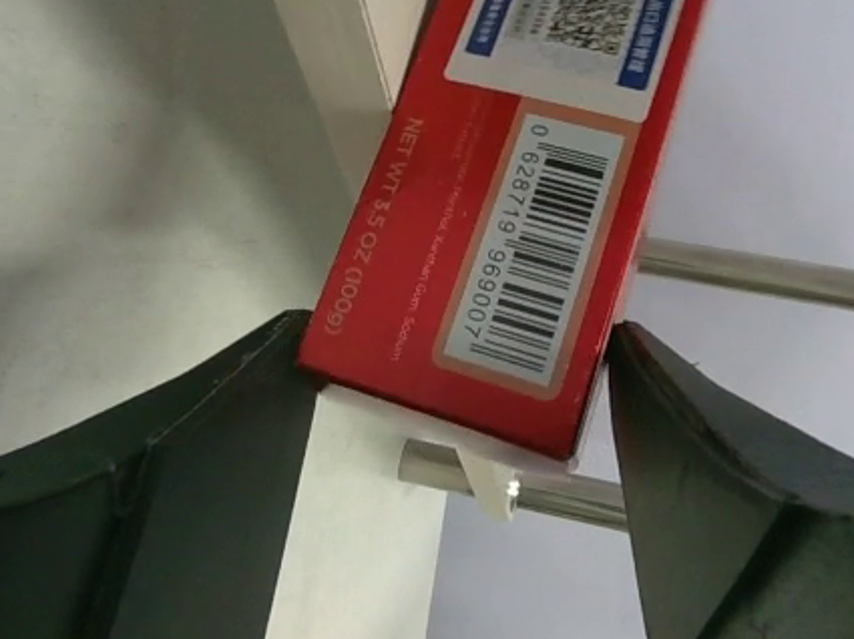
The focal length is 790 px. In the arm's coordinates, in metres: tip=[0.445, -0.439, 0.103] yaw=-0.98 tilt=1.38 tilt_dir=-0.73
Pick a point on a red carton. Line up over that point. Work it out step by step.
Red carton: at (475, 290)
Spot straight below the gripper: (84, 279)
Offset right in the image: about -0.015 m, ignoring height (the point only appears right of the landing spot because of the viewpoint)
Offset up in the image: about 0.024 m
Image right, in the arm's axes = (cos(yaw), sin(yaw)) = (cos(-0.98), sin(-0.98)) = (0.557, -0.830)
Image up, in the arm's axes = (-sin(yaw), cos(yaw)) = (0.830, 0.557)
Move = offset right * image right + offset up * image up = -0.015 * (0.557, -0.830) + 0.024 * (0.830, 0.557) = (0.012, 0.026) m
New position = tip + move = (0.445, -0.439) + (0.012, 0.026) = (0.457, -0.413) m
Length of the move = sqrt(0.012^2 + 0.026^2) = 0.029 m
Lined up before moving (within 0.02 m)? 0.029 >= 0.02, so no
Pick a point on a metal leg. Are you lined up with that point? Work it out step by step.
Metal leg: at (694, 264)
Spot straight below the gripper: (84, 279)
Offset right in the image: about 0.296 m
Offset up in the image: about -0.201 m
Image right, in the arm's axes = (cos(yaw), sin(yaw)) = (cos(-0.98), sin(-0.98)) = (0.557, -0.830)
Image up, in the arm's axes = (-sin(yaw), cos(yaw)) = (0.830, 0.557)
Move = offset right * image right + offset up * image up = 0.296 * (0.557, -0.830) + (-0.201) * (0.830, 0.557) = (-0.002, -0.358) m
New position = tip + move = (0.445, -0.439) + (-0.002, -0.358) = (0.443, -0.797) m
Length of the move = sqrt((-0.002)^2 + (-0.358)^2) = 0.358 m
Lined up (within 0.02 m)? 0.358 >= 0.02, so no
